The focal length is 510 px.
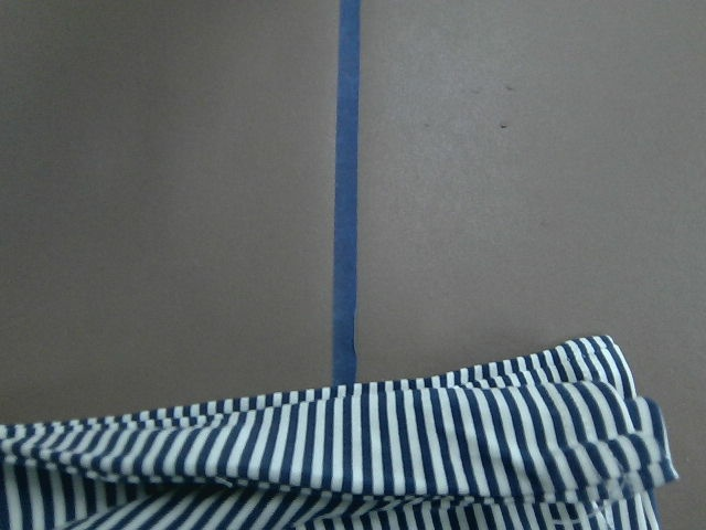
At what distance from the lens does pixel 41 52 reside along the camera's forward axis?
21.9 centimetres

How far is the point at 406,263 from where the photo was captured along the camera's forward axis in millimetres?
215

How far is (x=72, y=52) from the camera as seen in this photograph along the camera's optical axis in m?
0.221

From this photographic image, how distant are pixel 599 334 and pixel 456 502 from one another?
0.308ft

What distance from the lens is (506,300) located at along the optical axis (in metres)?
0.215

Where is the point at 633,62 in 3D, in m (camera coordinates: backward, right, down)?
(-0.261, 0.143, -0.103)

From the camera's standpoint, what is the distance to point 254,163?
0.219 meters

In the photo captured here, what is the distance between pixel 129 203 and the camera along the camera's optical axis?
20.5cm

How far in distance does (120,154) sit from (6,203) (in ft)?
0.153

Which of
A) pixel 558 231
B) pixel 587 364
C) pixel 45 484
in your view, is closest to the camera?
pixel 45 484

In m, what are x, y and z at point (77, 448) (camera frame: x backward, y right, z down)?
(-0.177, -0.096, 0.065)

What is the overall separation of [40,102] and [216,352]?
12.9cm

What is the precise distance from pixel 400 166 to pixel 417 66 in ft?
0.174

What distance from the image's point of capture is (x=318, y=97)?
0.759 ft

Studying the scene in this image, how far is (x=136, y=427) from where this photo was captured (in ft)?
0.604

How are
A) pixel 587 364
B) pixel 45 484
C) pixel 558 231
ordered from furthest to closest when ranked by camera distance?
pixel 558 231
pixel 587 364
pixel 45 484

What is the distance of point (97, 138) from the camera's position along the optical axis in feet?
0.693

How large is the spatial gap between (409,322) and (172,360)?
3.68 inches

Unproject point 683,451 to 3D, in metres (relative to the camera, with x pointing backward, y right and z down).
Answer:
(-0.211, 0.137, 0.078)

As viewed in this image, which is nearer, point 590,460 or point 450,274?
point 590,460

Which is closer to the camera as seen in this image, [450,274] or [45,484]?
[45,484]

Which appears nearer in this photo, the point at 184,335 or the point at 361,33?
the point at 184,335

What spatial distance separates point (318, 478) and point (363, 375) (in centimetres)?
4.2
